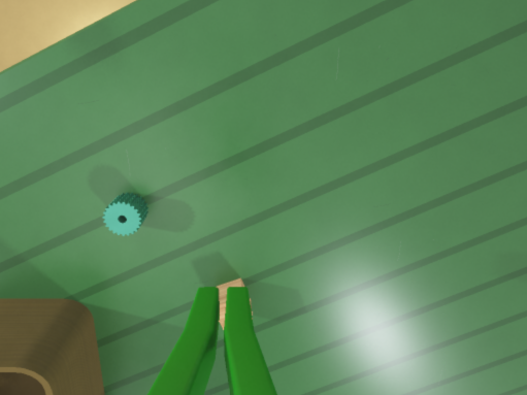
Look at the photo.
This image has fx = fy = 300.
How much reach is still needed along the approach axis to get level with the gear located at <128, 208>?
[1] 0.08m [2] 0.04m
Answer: 1
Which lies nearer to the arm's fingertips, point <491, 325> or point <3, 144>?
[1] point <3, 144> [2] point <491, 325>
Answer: 1
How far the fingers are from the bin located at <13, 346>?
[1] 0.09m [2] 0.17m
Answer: 2
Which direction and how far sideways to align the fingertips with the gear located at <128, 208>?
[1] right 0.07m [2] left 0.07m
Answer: 2
